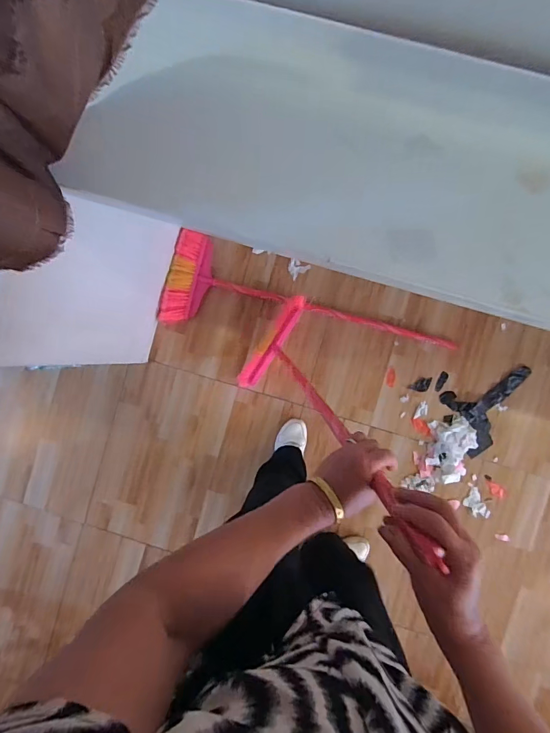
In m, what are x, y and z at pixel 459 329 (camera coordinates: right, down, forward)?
(0.566, -0.115, 1.182)

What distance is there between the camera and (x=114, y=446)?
1234 mm

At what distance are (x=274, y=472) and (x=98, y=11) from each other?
3.337 feet

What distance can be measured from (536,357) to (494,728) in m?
1.109

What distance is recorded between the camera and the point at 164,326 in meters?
1.231

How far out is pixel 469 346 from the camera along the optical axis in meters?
1.188

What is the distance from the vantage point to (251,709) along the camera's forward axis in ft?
0.711

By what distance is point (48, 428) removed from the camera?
1.242m

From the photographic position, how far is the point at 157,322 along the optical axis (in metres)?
1.214

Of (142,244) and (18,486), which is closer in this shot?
(142,244)

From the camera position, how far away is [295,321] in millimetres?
1143

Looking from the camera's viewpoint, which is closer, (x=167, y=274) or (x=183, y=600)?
(x=183, y=600)

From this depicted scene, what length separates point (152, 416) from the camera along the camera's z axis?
1239 mm

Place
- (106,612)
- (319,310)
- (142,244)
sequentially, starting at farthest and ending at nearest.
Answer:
(319,310) → (142,244) → (106,612)

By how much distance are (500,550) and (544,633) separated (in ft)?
1.029

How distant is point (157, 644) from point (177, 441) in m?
0.941

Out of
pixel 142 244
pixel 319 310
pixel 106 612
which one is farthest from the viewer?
pixel 319 310

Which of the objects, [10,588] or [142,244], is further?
[10,588]

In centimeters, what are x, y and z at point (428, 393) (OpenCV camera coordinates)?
(47.6, 8.3, 119.6)

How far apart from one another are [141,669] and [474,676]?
290mm

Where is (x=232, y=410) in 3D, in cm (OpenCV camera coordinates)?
(-13.5, 13.9, 122.7)

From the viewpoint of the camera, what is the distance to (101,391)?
1239mm

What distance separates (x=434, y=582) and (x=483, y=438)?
37.44 inches
